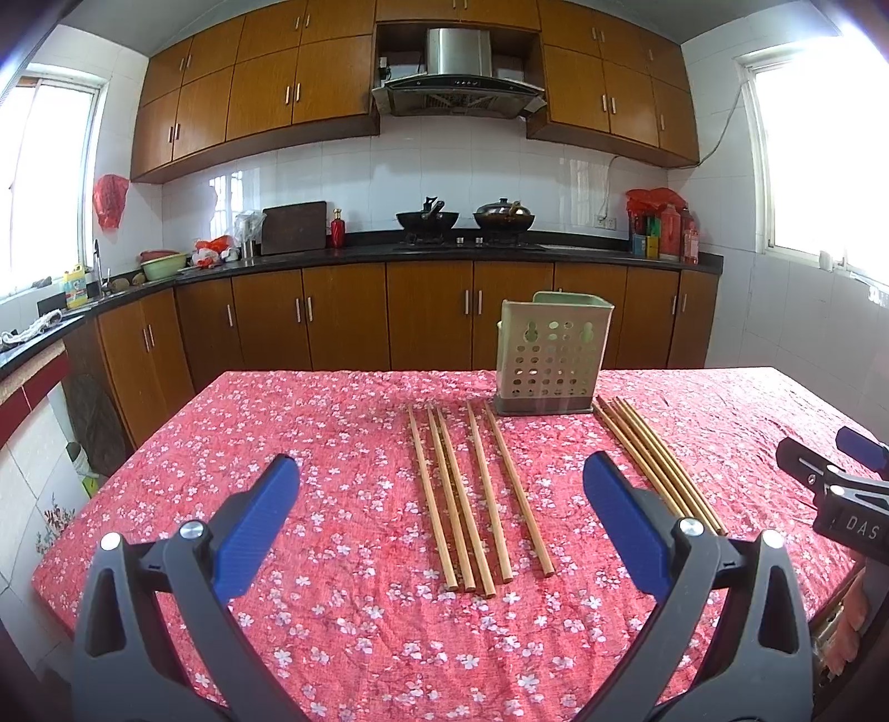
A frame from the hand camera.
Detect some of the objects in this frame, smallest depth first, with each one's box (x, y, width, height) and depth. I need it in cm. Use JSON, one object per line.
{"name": "wooden chopstick", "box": [427, 407, 49, 184], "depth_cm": 19.6}
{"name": "wooden chopstick", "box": [436, 407, 60, 191], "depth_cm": 19.7}
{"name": "wooden chopstick", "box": [408, 406, 50, 185], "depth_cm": 19.8}
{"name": "wooden chopstick", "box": [467, 402, 46, 181], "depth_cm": 21.1}
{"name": "wooden chopstick", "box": [485, 401, 70, 176], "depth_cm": 22.0}
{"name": "wooden chopstick", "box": [611, 399, 106, 135], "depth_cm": 35.5}
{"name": "stainless steel range hood", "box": [372, 28, 174, 91], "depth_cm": 121.4}
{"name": "black wok", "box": [396, 211, 63, 24], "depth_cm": 153.8}
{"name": "black wok", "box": [473, 212, 62, 21], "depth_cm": 160.6}
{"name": "red bottle", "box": [660, 203, 22, 58], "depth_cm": 167.1}
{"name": "red plastic bag", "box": [195, 235, 38, 18], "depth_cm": 173.6}
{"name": "dark cutting board", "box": [261, 201, 66, 55], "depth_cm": 177.9}
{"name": "red plastic bag", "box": [625, 188, 63, 24], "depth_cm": 178.7}
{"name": "red bottle", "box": [331, 209, 15, 39], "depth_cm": 179.5}

